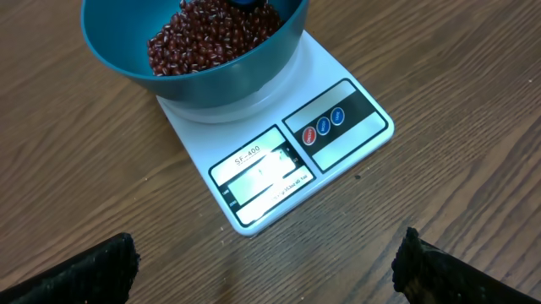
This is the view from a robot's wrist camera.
**How far left/right must the TCP travel to sit in line with the bowl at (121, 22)?**
left 0.12 metres

**How much distance separates the camera from the bowl?**
0.22 metres

**How far should I advance the hand so its fingertips are level with the scale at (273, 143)?**
0.13 metres

**Figure out if the end effector must move up or down in its own image frame to point at the bowl.**
up

